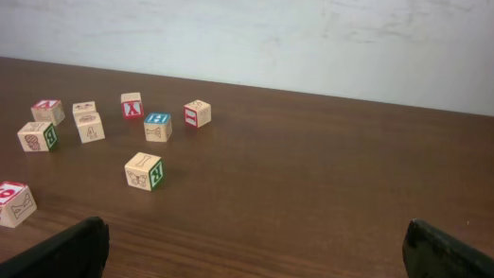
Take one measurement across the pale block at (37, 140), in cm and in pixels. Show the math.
Real size ≈ 3.9 cm
Opposite edges: (36, 122), (38, 151)
Size in pixels = √((38 − 36)² + (151 − 122)²) = 29 px
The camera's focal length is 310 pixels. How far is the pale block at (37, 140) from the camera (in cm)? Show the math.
Distance from the camera = focal length × real size / size in pixels = 310 × 3.9 / 29 = 41.7 cm
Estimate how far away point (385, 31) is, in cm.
56.2
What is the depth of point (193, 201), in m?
0.34
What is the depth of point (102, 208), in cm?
32.5
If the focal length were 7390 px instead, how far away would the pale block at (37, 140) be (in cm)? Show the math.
Distance from the camera = focal length × real size / size in pixels = 7390 × 3.9 / 29 = 993.8 cm
